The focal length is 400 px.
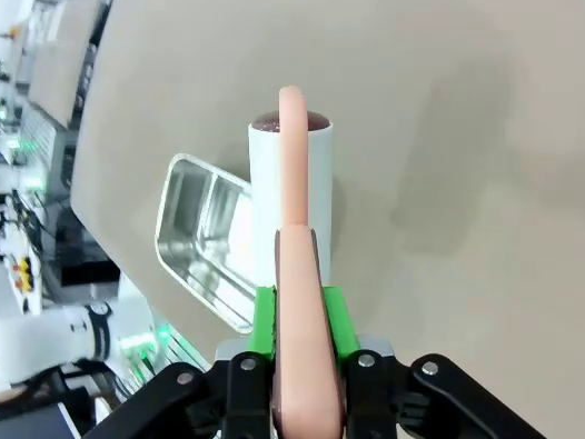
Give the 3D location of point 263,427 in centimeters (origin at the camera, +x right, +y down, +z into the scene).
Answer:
(-0.7, 4.8, 8.4)

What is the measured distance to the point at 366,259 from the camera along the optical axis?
0.332m

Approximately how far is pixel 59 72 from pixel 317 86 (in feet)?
6.031

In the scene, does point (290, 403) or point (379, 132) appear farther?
point (379, 132)

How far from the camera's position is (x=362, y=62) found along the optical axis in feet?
1.091

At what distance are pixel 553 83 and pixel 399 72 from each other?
0.126m

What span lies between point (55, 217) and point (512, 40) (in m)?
1.852

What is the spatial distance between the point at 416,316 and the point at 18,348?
0.661 metres

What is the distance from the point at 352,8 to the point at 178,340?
0.689 meters

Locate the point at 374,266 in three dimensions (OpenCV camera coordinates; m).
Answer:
(0.067, 0.039, 0.327)

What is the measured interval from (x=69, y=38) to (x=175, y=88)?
1.562 metres

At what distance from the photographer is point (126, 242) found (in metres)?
0.624

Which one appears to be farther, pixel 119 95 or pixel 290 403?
pixel 119 95

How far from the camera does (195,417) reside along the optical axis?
0.098m

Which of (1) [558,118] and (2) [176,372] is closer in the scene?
(2) [176,372]

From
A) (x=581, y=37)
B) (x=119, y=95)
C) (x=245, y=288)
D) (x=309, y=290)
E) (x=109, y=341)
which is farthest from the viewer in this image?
(x=109, y=341)

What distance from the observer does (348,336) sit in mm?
121

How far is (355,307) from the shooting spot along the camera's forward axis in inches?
13.35

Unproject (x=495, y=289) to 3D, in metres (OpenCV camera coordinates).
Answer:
(0.144, 0.051, 0.260)

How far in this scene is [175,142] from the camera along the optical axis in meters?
0.526

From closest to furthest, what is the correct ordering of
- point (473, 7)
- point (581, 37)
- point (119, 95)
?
point (581, 37)
point (473, 7)
point (119, 95)

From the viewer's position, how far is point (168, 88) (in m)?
0.541

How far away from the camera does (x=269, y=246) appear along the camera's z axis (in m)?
0.202
